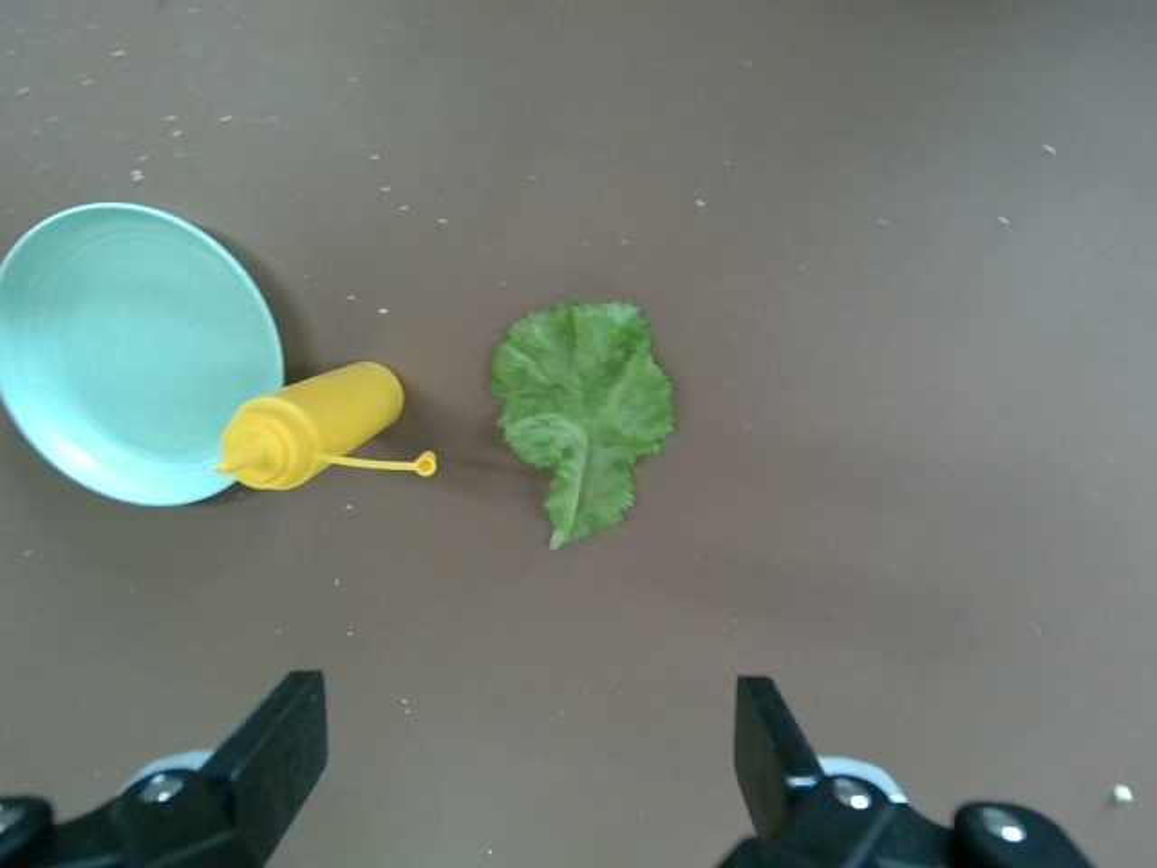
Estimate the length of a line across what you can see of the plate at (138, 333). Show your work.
Real size ≈ 19.7 cm
Endpoints: (141, 207), (141, 503)
Size in pixels = 503 − 207 = 296 px
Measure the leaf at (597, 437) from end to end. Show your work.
Real size ≈ 14.3 cm
Endpoints: (548, 309), (625, 508)
Size in pixels = √((625 − 548)² + (508 − 309)²) = 213 px
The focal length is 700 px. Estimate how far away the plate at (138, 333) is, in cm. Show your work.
Depth = focal length × real size ÷ size in pixels = 700 × 19.7 ÷ 296 = 46.6 cm
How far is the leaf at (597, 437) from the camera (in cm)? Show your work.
Depth = focal length × real size ÷ size in pixels = 700 × 14.3 ÷ 213 = 47.0 cm
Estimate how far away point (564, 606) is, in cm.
50.6
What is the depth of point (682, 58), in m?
0.414
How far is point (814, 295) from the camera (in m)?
0.443
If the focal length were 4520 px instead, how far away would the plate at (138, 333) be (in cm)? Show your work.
Depth = focal length × real size ÷ size in pixels = 4520 × 19.7 ÷ 296 = 300.8 cm
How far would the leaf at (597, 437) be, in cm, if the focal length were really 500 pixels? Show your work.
Depth = focal length × real size ÷ size in pixels = 500 × 14.3 ÷ 213 = 33.6 cm
